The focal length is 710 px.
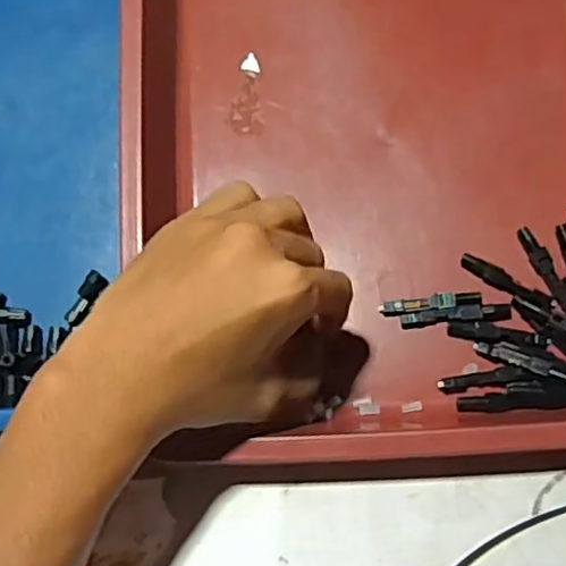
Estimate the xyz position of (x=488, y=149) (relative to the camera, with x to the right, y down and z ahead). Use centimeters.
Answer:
(11.3, -7.2, 39.3)

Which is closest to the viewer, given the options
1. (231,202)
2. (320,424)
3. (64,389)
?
(64,389)

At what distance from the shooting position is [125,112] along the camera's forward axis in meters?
0.360

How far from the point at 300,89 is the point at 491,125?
0.357 ft

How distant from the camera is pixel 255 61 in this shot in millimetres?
417

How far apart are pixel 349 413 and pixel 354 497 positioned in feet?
0.143

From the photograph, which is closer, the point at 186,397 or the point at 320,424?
the point at 186,397

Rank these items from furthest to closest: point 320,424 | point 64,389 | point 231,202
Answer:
point 320,424 > point 231,202 > point 64,389

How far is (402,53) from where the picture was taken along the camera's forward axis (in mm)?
411

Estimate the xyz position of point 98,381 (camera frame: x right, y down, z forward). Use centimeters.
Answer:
(-6.8, 3.7, 26.2)

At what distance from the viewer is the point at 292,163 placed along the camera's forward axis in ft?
1.316

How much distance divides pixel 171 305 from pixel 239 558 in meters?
0.129

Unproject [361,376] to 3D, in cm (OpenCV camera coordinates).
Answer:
(4.1, 4.9, 36.7)

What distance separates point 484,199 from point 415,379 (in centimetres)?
10.6

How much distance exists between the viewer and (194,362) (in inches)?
10.53

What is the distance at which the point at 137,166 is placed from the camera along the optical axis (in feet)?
1.154

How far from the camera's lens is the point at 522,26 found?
411mm

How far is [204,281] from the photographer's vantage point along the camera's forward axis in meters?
0.280

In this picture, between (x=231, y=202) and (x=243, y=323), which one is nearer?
(x=243, y=323)

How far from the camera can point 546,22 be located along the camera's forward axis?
0.410m

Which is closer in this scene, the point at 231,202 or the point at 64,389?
the point at 64,389

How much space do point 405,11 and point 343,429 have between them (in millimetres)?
241

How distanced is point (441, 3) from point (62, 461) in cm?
32.7
